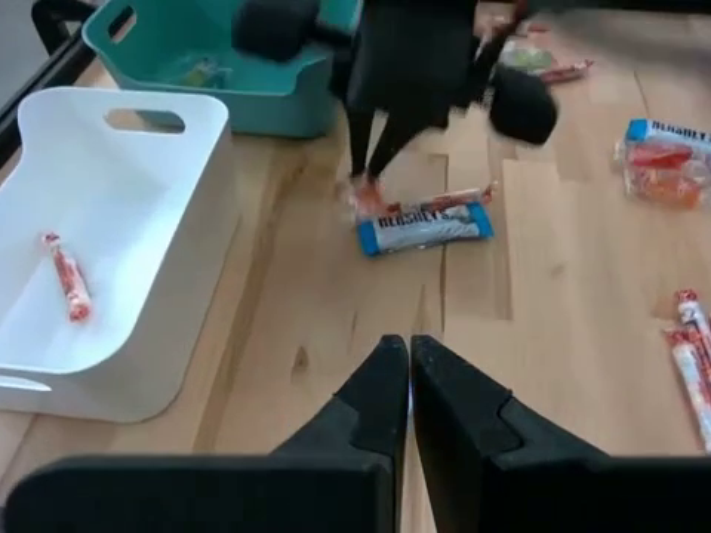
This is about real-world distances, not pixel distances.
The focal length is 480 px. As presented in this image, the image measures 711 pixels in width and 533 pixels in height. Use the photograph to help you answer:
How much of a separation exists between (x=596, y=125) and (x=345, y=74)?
10.35 inches

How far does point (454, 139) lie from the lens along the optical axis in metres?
0.406

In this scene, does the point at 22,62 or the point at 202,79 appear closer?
the point at 202,79

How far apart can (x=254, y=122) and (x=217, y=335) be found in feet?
0.605

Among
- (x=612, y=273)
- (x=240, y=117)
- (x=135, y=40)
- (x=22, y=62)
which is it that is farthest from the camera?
(x=22, y=62)

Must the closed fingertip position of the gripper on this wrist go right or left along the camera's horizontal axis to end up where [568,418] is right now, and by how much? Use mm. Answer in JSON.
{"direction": "right", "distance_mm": 105}

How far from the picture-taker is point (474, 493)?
6.2cm

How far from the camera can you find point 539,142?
0.270 m

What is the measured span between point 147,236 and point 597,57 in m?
0.461

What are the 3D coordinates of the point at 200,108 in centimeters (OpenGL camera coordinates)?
(-10.0, 10.2, -31.2)

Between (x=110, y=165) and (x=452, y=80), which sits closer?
(x=452, y=80)

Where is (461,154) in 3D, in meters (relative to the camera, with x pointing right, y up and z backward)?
(0.087, 0.092, -0.394)

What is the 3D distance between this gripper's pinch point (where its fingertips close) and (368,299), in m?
0.202

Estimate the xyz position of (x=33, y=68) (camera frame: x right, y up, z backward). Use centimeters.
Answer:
(-135.7, 83.3, -203.9)

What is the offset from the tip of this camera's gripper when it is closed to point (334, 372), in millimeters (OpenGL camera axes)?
(-25, -42, -172)

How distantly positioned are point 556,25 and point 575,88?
120 millimetres

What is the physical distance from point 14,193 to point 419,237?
0.261 m

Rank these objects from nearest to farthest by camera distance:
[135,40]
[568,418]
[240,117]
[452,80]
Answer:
1. [452,80]
2. [568,418]
3. [240,117]
4. [135,40]

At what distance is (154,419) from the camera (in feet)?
0.872

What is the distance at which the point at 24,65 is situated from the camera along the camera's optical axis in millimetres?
2060

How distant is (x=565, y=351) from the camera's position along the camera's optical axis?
0.285 meters

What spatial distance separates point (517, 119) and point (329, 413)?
23.9 cm

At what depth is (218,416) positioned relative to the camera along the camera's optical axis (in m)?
0.266

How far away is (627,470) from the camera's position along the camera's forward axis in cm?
3.4

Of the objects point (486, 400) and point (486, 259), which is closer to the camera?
point (486, 400)

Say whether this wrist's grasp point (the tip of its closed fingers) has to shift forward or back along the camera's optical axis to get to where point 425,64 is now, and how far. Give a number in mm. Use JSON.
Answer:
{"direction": "forward", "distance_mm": 102}

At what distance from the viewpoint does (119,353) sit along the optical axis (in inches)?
8.05
